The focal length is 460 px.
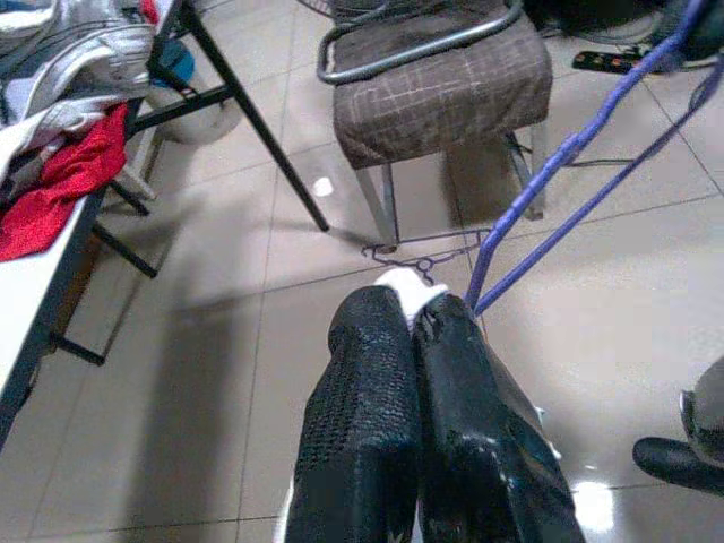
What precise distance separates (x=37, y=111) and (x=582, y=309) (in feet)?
3.025

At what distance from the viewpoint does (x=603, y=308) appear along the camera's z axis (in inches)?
35.98

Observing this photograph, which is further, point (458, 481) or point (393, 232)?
point (393, 232)

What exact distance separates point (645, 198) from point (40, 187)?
1.100 meters

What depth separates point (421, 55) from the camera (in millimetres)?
875

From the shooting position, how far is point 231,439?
3.351 ft

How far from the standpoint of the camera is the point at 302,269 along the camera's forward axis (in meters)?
1.236

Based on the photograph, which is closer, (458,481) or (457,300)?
(458,481)

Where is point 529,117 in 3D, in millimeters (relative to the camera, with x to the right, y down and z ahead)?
(299, -279, 850)

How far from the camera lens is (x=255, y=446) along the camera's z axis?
992 mm

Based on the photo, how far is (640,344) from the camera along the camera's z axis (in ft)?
2.805

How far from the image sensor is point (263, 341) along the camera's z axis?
1.150 m

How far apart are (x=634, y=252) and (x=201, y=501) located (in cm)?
104.3

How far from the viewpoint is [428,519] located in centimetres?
6.3

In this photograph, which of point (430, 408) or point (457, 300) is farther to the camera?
point (457, 300)

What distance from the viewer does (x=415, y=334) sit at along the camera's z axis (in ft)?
0.253

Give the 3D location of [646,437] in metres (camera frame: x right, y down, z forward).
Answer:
(0.465, 0.283, 0.768)

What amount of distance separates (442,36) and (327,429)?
3.111 feet

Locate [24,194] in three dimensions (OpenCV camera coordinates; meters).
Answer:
(-0.321, -0.069, 0.427)

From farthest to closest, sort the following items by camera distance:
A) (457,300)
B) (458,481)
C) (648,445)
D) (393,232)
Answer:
(393,232), (648,445), (457,300), (458,481)

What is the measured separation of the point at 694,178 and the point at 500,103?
52.2 centimetres

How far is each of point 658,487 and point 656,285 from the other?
37.4 cm

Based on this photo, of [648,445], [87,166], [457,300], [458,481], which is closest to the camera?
[458,481]
